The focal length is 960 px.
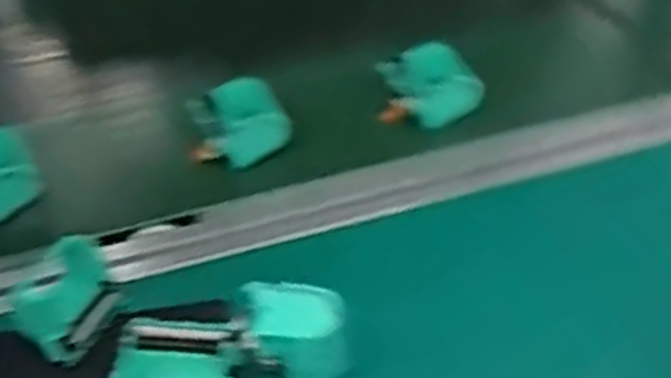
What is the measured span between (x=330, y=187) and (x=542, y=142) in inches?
7.22

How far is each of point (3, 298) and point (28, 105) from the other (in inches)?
9.63

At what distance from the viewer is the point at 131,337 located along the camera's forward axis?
0.621m

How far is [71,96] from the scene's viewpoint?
0.895 m

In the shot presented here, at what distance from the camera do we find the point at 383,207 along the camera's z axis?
758mm

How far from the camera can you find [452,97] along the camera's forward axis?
0.813 meters

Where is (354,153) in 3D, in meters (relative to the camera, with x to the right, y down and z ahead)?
(0.016, -0.030, 0.804)

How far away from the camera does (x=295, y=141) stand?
31.67 inches

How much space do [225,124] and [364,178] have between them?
0.125 m

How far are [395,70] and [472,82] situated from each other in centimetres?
7.2

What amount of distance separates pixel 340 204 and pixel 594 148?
21.8 cm

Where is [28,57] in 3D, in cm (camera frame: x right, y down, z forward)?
(-29.2, -12.5, 92.9)

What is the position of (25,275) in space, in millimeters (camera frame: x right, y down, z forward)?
(-228, 64, 723)

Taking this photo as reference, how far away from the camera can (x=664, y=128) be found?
778 millimetres

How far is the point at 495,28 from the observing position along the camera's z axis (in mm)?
979

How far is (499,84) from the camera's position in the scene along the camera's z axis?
3.246 feet

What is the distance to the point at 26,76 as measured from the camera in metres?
0.910

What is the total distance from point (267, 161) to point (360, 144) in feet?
0.260
